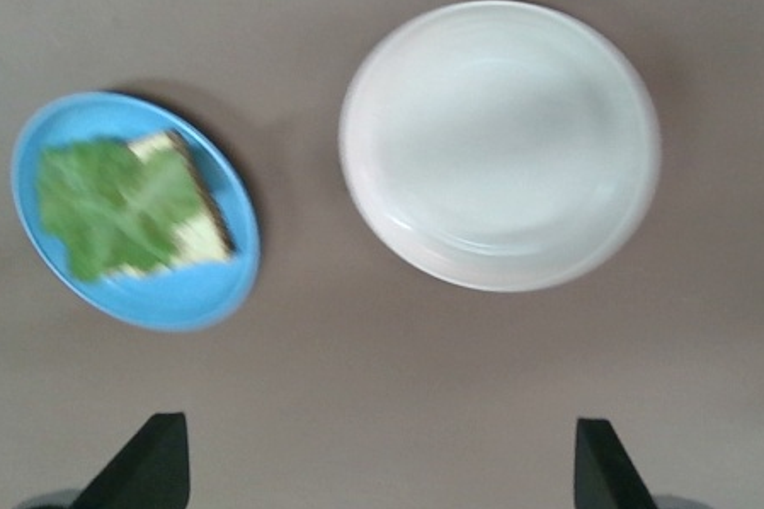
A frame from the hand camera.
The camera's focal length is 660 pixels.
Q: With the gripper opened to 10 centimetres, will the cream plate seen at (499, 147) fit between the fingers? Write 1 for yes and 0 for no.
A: 0
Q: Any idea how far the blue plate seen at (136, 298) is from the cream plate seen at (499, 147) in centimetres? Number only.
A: 32.0
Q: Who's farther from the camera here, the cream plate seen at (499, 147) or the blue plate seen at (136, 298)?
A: blue plate
